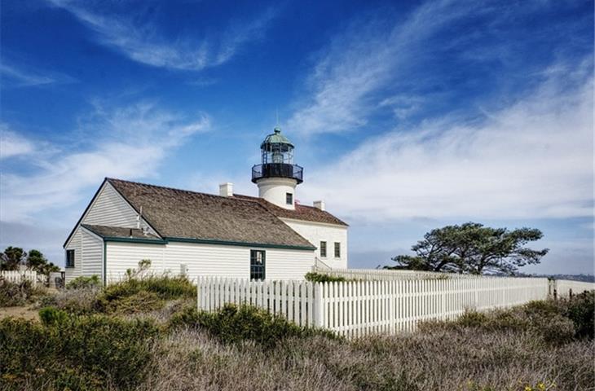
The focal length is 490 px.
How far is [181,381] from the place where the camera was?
467 cm

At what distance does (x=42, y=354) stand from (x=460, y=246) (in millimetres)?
31691

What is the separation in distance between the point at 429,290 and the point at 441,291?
0.65 metres

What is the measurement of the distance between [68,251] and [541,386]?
2034cm

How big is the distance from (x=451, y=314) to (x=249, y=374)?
8989mm

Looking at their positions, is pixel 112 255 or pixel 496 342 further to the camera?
pixel 112 255

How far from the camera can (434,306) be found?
39.1ft

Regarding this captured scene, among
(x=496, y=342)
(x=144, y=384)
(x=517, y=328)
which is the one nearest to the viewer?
(x=144, y=384)

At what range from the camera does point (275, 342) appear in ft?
23.5

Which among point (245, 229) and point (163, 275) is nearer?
point (163, 275)

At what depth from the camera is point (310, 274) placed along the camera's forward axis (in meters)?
26.6

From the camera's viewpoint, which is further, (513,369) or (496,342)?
(496,342)

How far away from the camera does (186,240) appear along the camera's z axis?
66.9 ft

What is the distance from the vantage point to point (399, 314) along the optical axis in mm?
10727

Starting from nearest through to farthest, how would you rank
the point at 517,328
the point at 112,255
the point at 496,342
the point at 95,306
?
the point at 496,342, the point at 517,328, the point at 95,306, the point at 112,255

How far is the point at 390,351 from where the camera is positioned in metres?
6.55

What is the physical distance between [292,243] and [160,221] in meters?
7.57

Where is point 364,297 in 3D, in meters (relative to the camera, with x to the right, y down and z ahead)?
(1.36, 2.06, 9.82)

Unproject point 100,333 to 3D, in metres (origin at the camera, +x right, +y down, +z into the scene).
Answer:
(-2.26, 1.59, 5.60)

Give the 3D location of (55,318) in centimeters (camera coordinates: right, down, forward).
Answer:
(-364, 186, 733)

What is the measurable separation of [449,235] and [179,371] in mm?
30147

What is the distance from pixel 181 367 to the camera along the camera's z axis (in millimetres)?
5102

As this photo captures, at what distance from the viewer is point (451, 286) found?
12.8 meters
